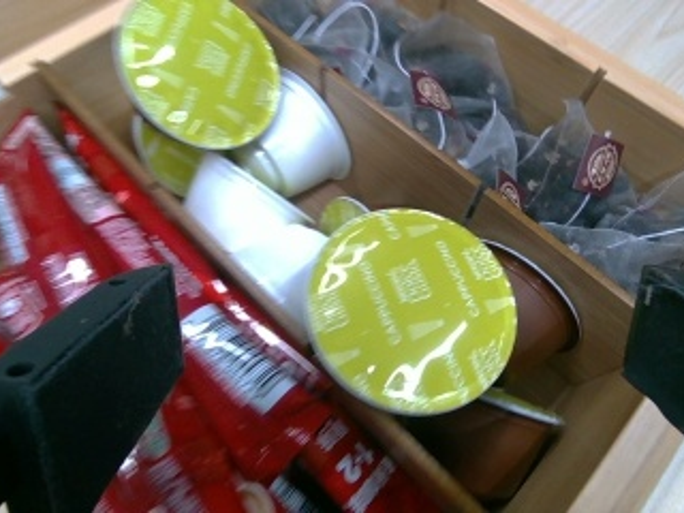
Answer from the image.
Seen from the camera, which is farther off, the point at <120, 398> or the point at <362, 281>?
the point at <362, 281>
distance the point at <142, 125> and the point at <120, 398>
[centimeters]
13.3 cm
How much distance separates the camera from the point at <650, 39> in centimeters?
27.5 cm
